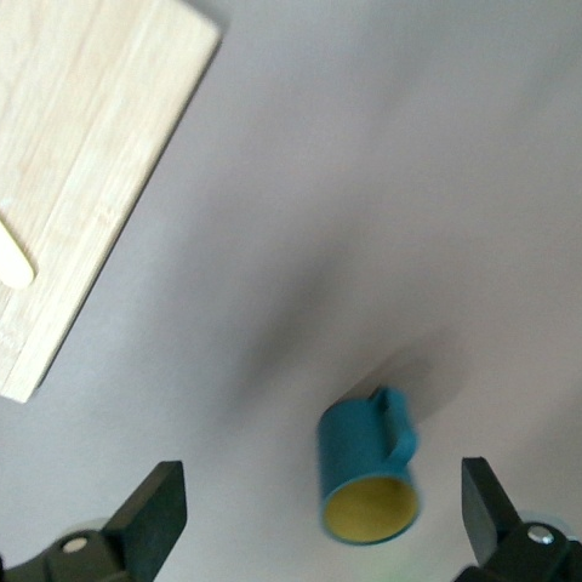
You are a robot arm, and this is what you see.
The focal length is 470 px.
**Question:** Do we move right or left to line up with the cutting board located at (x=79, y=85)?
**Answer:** Left!

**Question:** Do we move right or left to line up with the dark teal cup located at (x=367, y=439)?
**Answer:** Right!

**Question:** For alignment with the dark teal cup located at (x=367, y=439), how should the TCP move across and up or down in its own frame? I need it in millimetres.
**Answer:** The alignment correction needed for the dark teal cup located at (x=367, y=439) in gripper coordinates is 23 millimetres to the right and 85 millimetres down.

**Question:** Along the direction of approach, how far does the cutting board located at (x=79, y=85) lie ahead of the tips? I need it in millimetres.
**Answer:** The cutting board located at (x=79, y=85): 144 millimetres.

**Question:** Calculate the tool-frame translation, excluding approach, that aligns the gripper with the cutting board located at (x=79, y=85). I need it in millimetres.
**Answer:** Move the gripper 158 millimetres to the left and 172 millimetres up.

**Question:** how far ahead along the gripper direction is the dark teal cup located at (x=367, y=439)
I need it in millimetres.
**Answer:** Still 212 millimetres.

